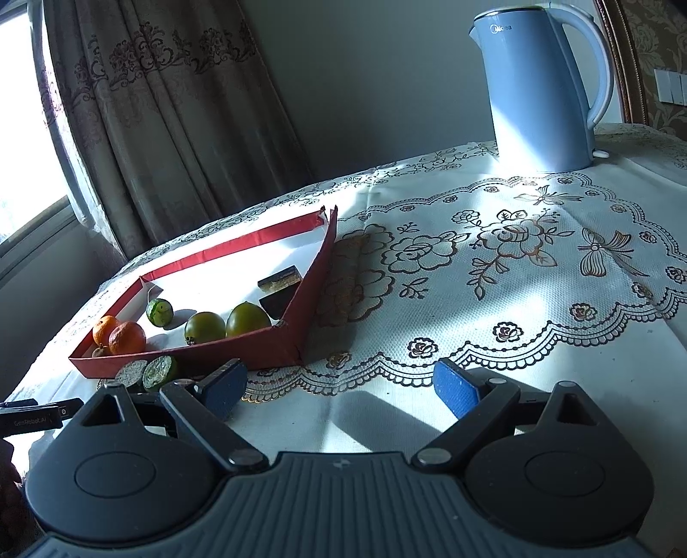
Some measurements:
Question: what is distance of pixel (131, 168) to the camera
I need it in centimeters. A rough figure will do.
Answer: 72

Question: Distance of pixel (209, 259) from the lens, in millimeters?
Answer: 391

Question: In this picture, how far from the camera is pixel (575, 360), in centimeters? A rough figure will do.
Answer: 13

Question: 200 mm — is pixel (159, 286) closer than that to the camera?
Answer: nope

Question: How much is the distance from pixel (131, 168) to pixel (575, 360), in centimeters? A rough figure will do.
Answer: 99

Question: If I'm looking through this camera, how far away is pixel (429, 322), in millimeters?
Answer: 199

